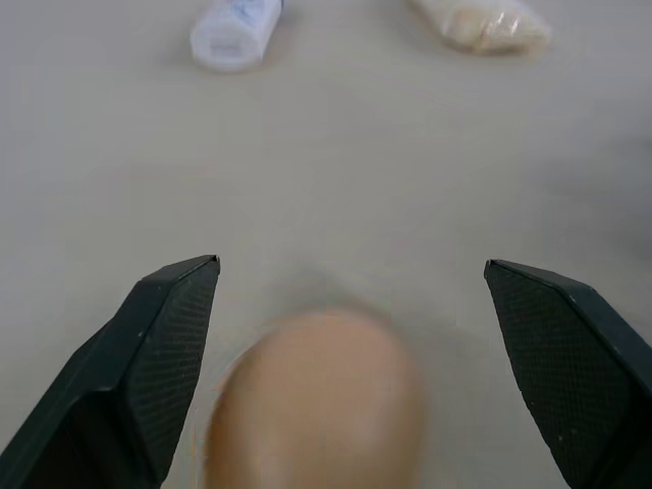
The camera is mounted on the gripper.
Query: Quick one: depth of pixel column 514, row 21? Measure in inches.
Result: It's roughly 11 inches from the lens.
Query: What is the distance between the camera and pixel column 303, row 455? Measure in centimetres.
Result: About 8 centimetres from the camera.
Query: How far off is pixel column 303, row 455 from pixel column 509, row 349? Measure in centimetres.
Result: I'd say 5 centimetres.
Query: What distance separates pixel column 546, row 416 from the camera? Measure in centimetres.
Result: About 8 centimetres from the camera.
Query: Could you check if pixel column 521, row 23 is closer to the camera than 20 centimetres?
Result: no
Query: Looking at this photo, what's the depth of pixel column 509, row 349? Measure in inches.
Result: Depth: 4 inches.
